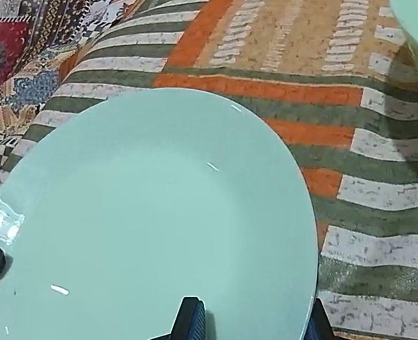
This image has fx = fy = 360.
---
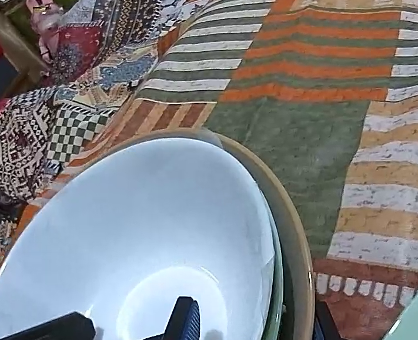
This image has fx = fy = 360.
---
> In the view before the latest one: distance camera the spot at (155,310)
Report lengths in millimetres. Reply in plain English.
134 mm.
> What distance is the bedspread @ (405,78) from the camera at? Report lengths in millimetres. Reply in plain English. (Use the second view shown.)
194 mm, roughly.
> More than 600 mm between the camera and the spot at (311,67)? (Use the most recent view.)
no
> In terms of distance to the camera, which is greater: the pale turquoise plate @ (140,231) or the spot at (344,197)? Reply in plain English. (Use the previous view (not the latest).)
It would be the pale turquoise plate @ (140,231).
